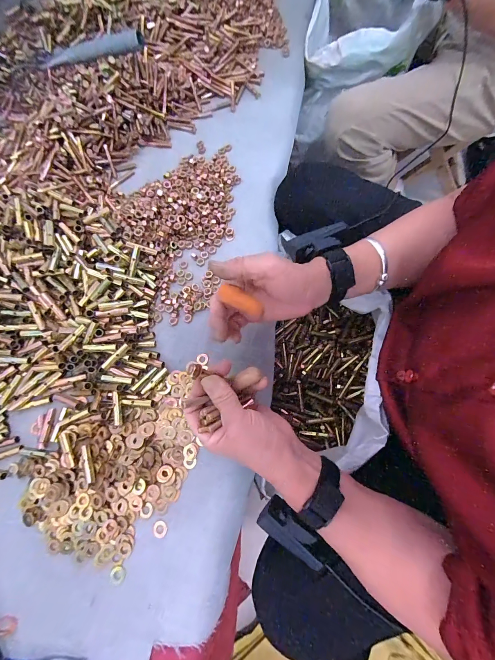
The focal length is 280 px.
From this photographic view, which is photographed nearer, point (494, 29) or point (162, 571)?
point (162, 571)

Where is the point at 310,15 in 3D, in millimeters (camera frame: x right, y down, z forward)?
(129, -645, 584)

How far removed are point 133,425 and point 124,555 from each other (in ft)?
0.441

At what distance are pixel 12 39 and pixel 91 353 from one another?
74.8 cm

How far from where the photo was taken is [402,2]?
62.2 cm

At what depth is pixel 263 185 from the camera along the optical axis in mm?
468

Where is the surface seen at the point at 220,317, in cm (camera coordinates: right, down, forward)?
(-2.9, -1.4, 31.0)

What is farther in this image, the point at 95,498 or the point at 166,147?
the point at 166,147

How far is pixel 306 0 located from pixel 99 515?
982 millimetres

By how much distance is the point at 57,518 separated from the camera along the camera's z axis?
328 mm

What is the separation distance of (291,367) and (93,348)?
31.1 centimetres

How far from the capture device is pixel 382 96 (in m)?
0.512

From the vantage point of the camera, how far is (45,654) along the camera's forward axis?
0.289 meters

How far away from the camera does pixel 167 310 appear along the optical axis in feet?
1.345

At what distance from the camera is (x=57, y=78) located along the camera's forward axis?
0.561 meters

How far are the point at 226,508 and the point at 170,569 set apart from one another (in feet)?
0.261

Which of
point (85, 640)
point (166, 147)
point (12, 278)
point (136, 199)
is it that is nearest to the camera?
point (85, 640)

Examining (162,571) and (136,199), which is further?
(136,199)

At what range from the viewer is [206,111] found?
0.525m

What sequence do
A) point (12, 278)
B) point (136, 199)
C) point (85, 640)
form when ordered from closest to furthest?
point (85, 640)
point (12, 278)
point (136, 199)

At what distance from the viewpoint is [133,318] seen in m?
0.394

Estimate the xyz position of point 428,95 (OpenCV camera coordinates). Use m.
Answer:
(0.332, -0.428, 0.520)

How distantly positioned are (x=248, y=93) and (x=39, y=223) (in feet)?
1.418
